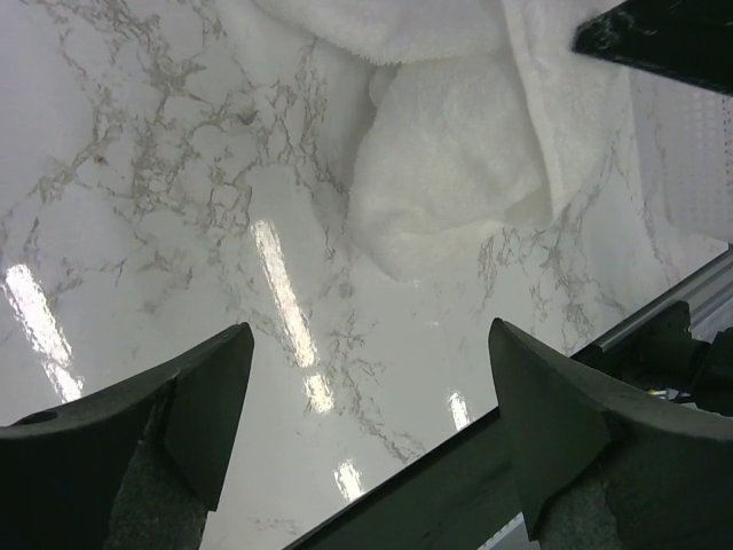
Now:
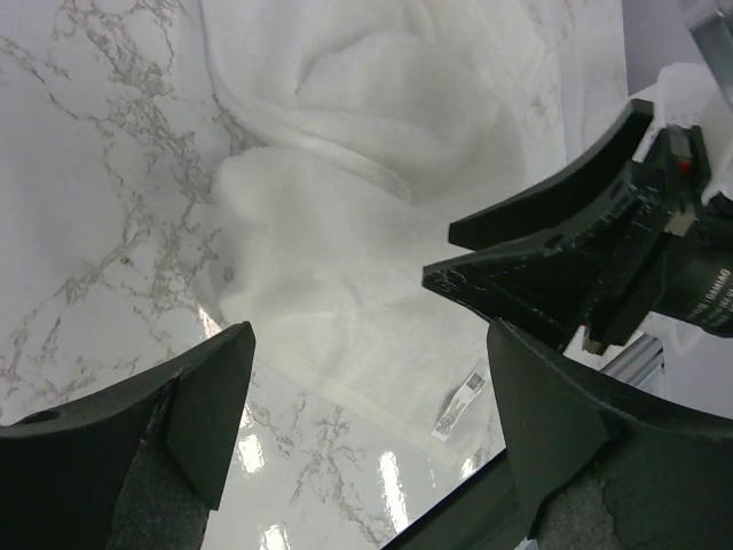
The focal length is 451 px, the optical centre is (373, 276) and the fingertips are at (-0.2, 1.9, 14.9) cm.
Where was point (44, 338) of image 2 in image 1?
[24, 239]
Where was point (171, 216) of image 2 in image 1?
[144, 110]
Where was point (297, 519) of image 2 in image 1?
[312, 431]
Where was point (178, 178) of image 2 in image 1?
[146, 68]
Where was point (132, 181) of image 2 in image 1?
[95, 72]
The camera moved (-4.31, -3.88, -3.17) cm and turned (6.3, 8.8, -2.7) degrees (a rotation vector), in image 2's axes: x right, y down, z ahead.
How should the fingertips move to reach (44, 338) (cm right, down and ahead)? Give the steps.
In image 1: (24, 239)
Lens distortion: small
With the camera's turn undone = (24, 239) rotated by (-6.3, -8.8, 2.7) degrees = (-99, 266)
Shift in x = -99 - 44 = -143 px
Pixels from centre = -99 - 373 = -472 px
Depth = (focal length · move right - pixels from centre · move ahead) / shift = (451 · (-4.31) - (-472) · (-3.17)) / (-143) = (-1943.81 - 1496.24) / (-143) = -3440.05 / (-143) = 24.1 cm
Right of the camera ≈ -17.9 cm
Down from the camera ≈ 3.4 cm
From the fingertips = (right, down, depth) - fingertips = (-17.9, 3.4, 24.1) - (-0.2, 1.9, 14.9) = (-17.7, 1.5, 9.2) cm
Between the fingers? no
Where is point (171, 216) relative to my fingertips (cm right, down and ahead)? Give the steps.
In image 1: (144, 110)
Lens distortion: small
With the camera's turn undone = (144, 110) rotated by (-6.3, -8.8, 2.7) degrees = (67, 139)
Shift in x = 67 - 171 = -104 px
Pixels from centre = 67 - 373 = -306 px
Depth = (focal length · move right - pixels from centre · move ahead) / shift = (451 · (-4.31) - (-306) · (-3.17)) / (-104) = (-1943.81 - 970.02) / (-104) = -2913.83 / (-104) = 28.0 cm
Right of the camera = (x - centre x) · depth / focal length = (171 - 373) · 28.0 / 451 = -12.5 cm
Down from the camera = (y - centre y) · depth / focal length = (216 - 276) · 28.0 / 451 = -3.7 cm
From the fingertips = (right, down, depth) - fingertips = (-12.5, -3.7, 28.0) - (-0.2, 1.9, 14.9) = (-12.3, -5.6, 13.1) cm
Between the fingers? no
